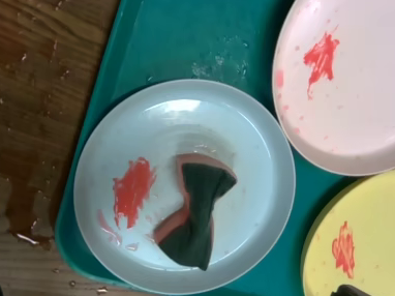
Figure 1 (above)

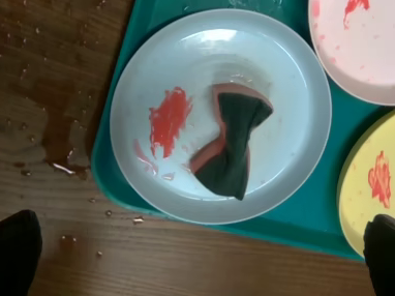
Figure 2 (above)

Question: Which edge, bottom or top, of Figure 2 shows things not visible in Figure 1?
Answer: bottom

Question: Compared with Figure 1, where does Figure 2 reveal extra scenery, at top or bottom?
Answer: bottom

